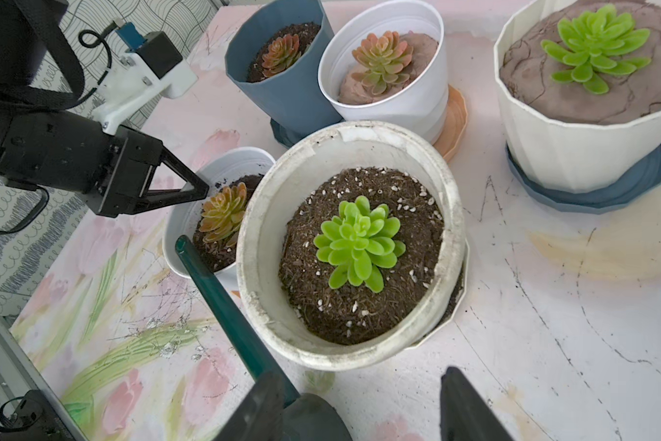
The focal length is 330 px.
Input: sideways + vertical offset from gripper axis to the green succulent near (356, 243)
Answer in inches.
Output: 0.1 inches left and 1.4 inches down
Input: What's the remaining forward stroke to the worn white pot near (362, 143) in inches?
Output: approx. 7.1 inches
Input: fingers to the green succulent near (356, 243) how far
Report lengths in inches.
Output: approx. 5.1 inches
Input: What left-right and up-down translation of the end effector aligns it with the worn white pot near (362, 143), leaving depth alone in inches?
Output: 0.1 inches right and 0.5 inches up
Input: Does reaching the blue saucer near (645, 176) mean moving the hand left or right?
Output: right
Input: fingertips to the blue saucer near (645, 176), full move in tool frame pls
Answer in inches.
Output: 9.8 inches right, 0.9 inches down and 8.0 inches forward
